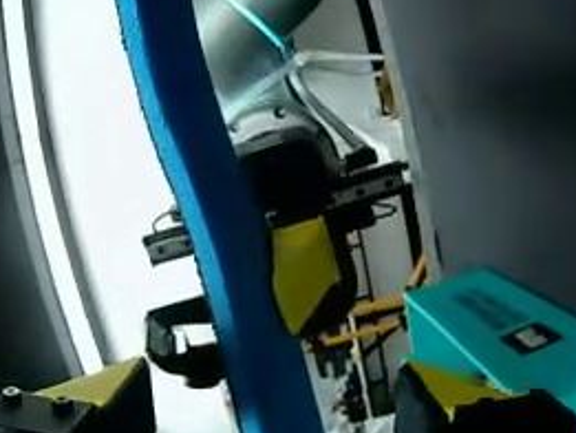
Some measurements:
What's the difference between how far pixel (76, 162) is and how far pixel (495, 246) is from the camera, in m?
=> Approx. 2.43 m.
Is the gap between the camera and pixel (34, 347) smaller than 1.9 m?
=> No.
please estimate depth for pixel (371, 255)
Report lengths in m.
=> Approx. 3.29 m.
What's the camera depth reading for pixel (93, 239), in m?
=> Approx. 3.15 m.
